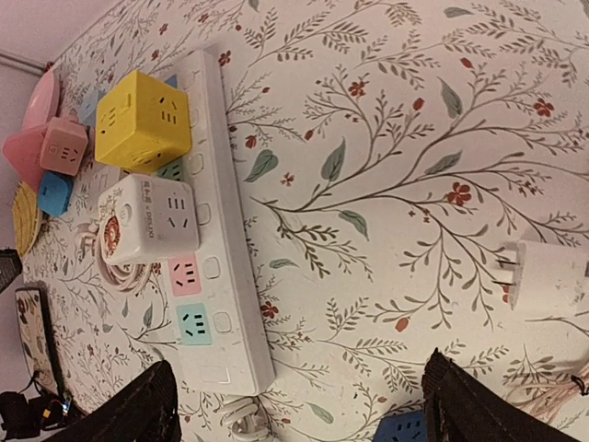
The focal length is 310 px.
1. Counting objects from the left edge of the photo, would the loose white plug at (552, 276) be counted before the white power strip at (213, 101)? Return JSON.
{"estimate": "no"}
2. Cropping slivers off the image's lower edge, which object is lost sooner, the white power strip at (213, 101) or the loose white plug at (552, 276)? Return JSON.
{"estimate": "the loose white plug"}
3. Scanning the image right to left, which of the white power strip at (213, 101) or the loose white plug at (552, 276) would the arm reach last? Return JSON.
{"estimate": "the white power strip"}
